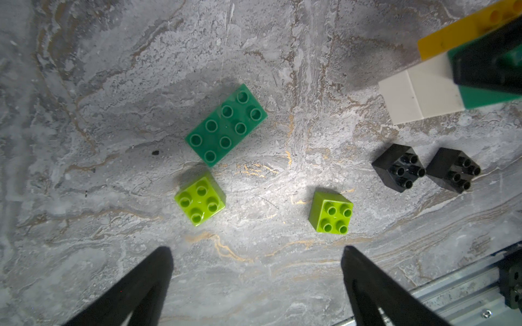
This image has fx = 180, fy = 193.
The lime brick at (332,208) stays put; if you carried the dark-green rectangular plastic brick at (240,113) there, would you move it right or left across the image?

right

In the image, does the dark-green rectangular plastic brick at (240,113) appear up or down from the lime brick at (332,208)?

up

